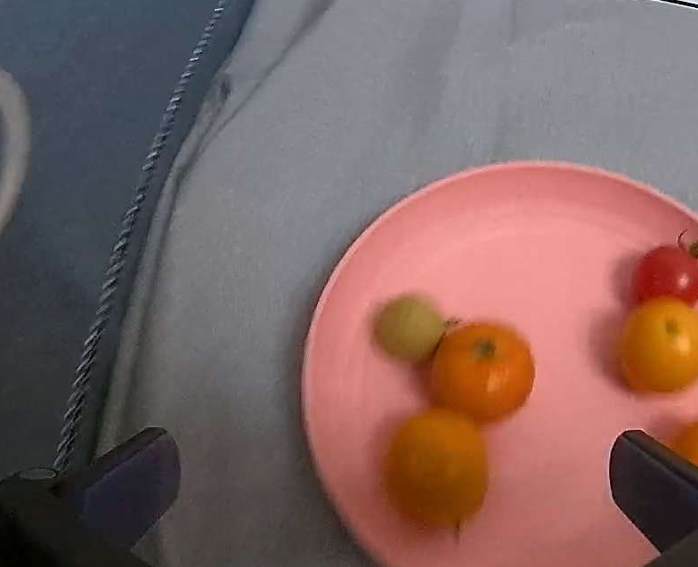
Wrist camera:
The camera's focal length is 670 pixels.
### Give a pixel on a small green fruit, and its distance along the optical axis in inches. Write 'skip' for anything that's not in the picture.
(409,331), 10 inches

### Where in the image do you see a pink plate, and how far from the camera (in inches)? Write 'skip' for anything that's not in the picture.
(507,215), 11 inches

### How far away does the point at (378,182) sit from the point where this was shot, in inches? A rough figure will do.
12 inches

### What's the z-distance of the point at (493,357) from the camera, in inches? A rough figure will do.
9 inches

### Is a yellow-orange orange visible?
yes

